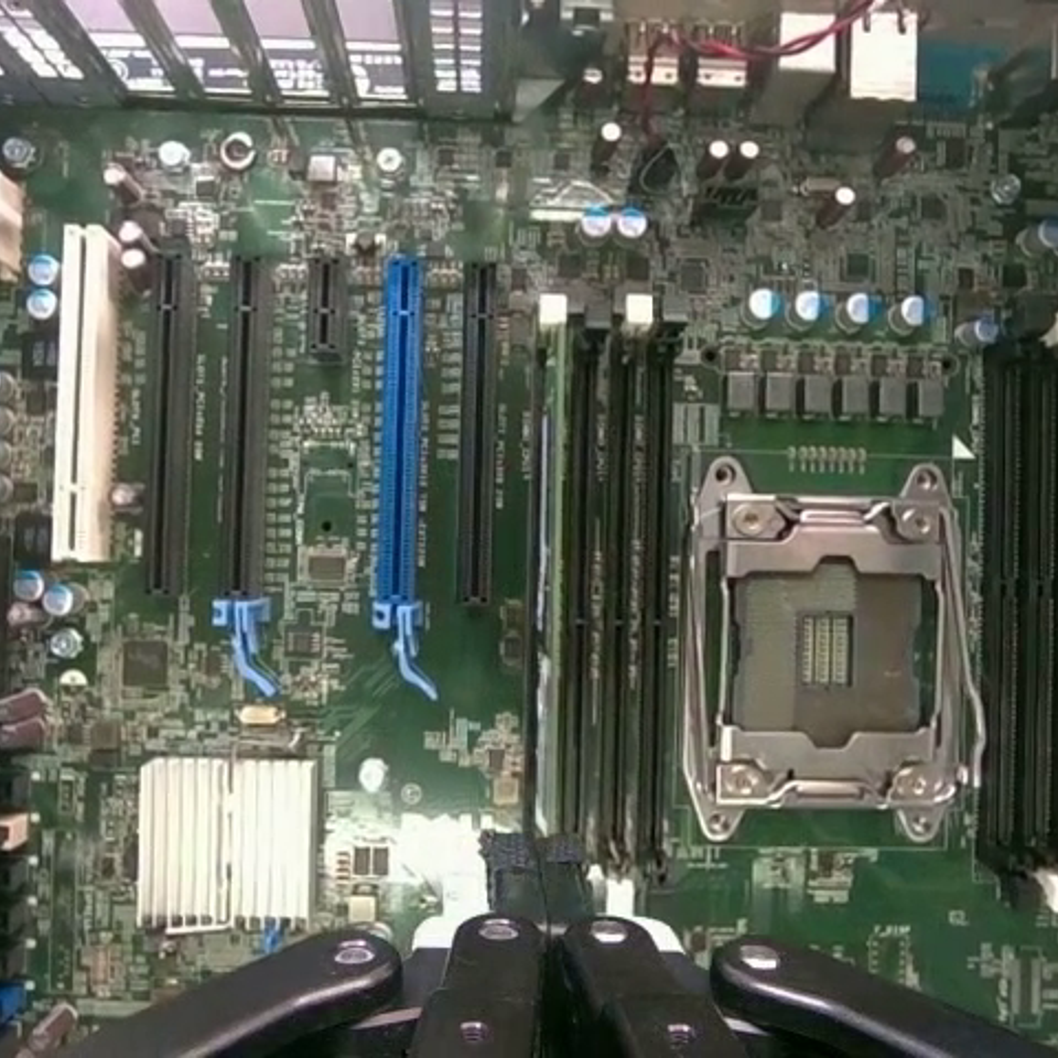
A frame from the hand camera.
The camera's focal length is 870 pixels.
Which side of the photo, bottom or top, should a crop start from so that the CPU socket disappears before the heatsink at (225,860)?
Top
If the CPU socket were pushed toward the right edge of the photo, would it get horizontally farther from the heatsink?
Yes
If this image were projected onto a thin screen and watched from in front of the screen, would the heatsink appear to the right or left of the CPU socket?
Left
